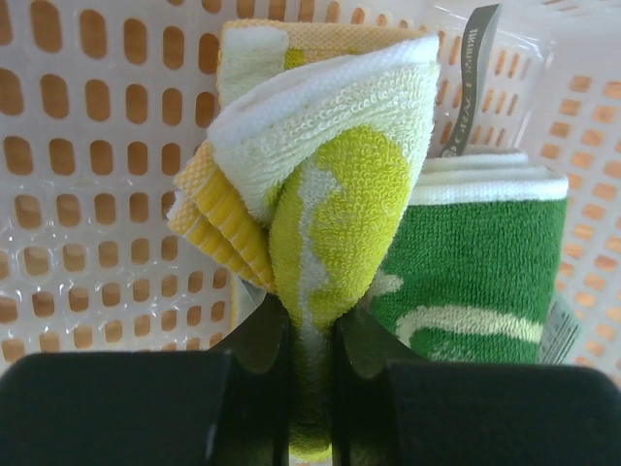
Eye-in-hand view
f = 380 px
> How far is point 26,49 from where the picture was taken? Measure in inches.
about 3.5 inches
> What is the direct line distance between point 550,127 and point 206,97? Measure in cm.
about 17.6 centimetres
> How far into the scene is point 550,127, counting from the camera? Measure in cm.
about 19.6 centimetres
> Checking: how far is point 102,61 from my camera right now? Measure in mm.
about 98 millimetres
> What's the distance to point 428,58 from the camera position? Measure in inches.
about 3.1 inches
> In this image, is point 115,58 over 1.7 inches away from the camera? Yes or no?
yes
